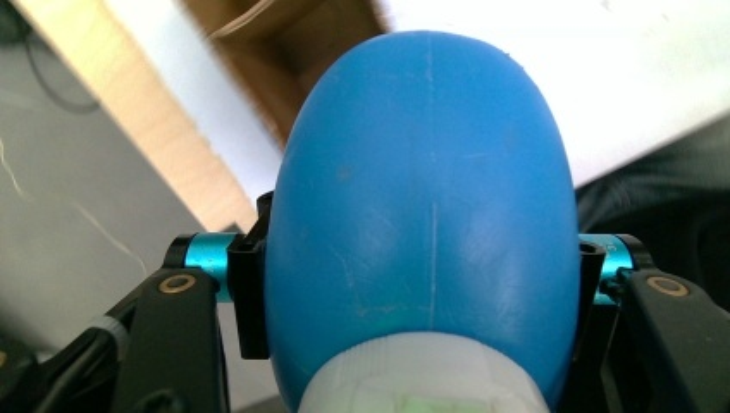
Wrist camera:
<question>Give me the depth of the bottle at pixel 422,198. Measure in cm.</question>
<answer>6.7 centimeters.</answer>
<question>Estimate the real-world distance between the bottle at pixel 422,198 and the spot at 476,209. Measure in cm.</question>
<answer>1.0 centimeters.</answer>
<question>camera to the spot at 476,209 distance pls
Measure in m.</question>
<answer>0.067 meters.</answer>
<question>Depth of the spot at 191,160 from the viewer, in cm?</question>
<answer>43.3 centimeters.</answer>
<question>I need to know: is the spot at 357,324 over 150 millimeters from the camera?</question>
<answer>No.</answer>
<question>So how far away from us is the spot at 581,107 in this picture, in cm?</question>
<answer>38.3 centimeters.</answer>
